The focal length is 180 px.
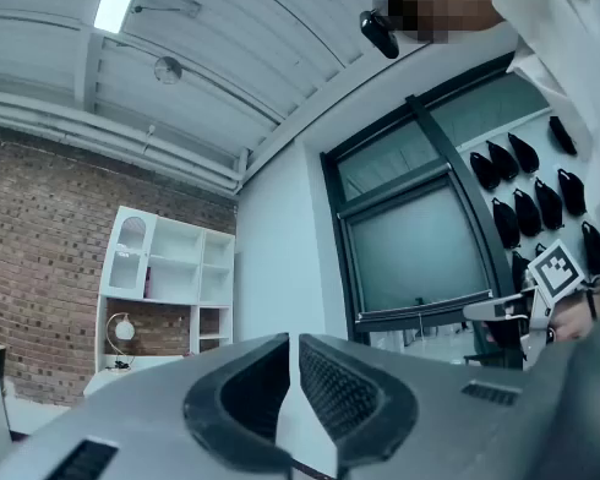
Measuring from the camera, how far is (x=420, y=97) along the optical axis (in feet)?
3.657

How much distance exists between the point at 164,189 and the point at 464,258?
252.9cm

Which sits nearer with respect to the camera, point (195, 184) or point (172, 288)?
point (172, 288)

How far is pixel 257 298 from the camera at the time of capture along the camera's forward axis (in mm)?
1537

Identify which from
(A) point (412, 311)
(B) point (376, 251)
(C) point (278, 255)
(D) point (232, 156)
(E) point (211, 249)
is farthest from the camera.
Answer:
(D) point (232, 156)

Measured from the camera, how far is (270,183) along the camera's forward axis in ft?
5.943

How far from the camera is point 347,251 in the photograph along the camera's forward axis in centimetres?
133.0

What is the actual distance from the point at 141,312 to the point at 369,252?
1.874 m

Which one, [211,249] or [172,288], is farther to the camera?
[211,249]

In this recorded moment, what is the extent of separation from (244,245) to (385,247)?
1.368m

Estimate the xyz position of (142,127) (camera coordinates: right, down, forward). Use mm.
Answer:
(-1565, -1133, 1327)

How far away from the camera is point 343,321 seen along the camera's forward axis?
3.780 ft

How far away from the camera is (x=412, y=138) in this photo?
124.8 cm

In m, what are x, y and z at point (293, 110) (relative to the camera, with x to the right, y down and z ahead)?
(-0.057, -1.265, 1.592)

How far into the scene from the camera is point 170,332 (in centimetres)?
129.8

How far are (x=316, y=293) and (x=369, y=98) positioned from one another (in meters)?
1.511

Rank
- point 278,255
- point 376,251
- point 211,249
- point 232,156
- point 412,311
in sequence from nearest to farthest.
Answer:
point 412,311 → point 376,251 → point 278,255 → point 211,249 → point 232,156

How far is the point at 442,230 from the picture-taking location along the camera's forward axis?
961 millimetres

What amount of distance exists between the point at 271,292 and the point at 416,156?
1545 millimetres

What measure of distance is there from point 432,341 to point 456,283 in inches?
13.96

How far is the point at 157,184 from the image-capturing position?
156.9 cm

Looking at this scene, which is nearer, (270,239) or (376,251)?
(376,251)

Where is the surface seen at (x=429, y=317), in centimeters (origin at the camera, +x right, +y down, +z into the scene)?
(71.2, 42.6, 86.3)
